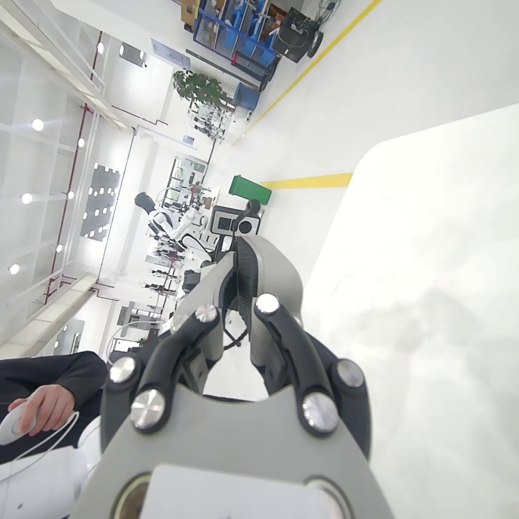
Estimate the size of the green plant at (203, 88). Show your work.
Actual size ≈ 122.0 cm
Opposite edges: (173, 81), (225, 94)
Size in the image = √((225 - 173)² + (94 - 81)²) = 54 px
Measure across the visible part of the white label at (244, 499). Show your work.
Actual size ≈ 3.5 cm
Opposite edges: (145, 499), (326, 499)
Size in the image = 326 - 145 = 181 px
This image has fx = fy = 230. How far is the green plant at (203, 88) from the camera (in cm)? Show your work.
Depth = focal length × actual size / size in the image = 230 × 122.0 / 54 = 519.6 cm
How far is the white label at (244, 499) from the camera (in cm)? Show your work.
Depth = focal length × actual size / size in the image = 230 × 3.5 / 181 = 4.4 cm
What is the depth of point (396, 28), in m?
1.530
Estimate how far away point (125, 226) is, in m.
7.281
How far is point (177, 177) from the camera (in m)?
6.991
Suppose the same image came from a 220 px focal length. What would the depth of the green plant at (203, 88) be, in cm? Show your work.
Depth = focal length × actual size / size in the image = 220 × 122.0 / 54 = 497.0 cm
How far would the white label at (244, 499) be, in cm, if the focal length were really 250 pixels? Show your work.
Depth = focal length × actual size / size in the image = 250 × 3.5 / 181 = 4.8 cm
